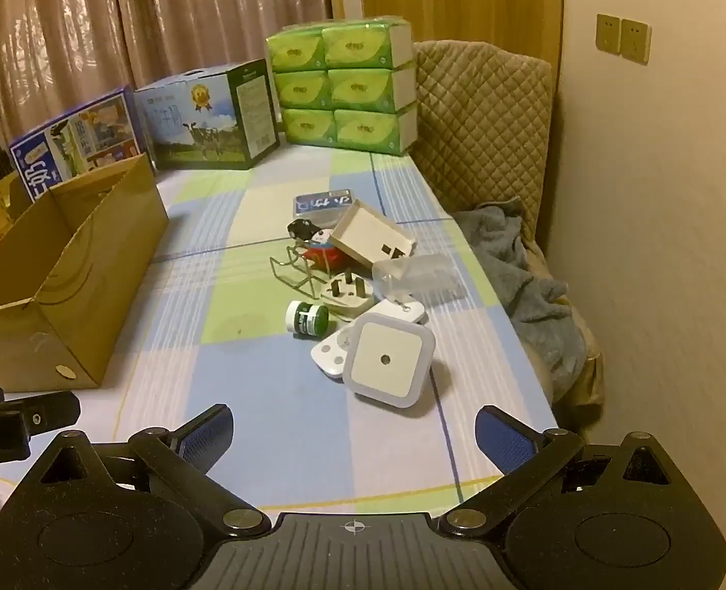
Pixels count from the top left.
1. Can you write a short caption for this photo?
A gripper faces a cluster of small household items on a table with a checked cover.
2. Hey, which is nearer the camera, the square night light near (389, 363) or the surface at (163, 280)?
The square night light near (389, 363).
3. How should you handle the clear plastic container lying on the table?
Grip it gently to avoid crushing it
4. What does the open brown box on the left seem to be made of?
Cardboard
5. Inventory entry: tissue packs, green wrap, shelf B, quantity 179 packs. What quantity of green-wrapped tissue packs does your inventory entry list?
179 packs
